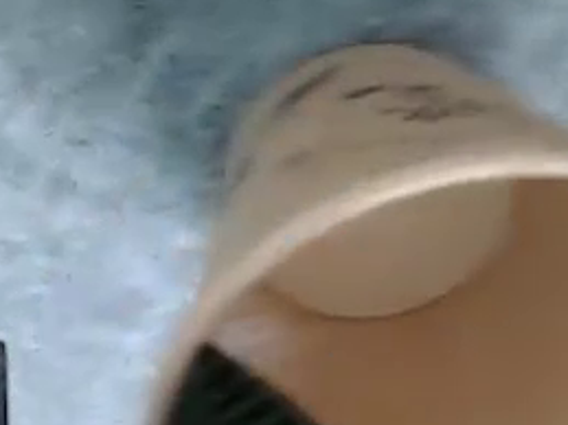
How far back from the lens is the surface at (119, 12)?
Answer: 18.0 centimeters
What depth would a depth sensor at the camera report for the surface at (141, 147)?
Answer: 19.0 centimeters
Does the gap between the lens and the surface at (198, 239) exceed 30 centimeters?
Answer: Nope
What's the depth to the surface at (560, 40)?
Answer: 19.9 centimeters
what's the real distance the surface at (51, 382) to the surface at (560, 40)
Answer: 12.2 centimeters
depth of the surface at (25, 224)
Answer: 19.2 centimeters
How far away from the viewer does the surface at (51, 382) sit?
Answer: 20.7 centimeters
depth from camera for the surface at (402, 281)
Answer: 20.0 centimeters
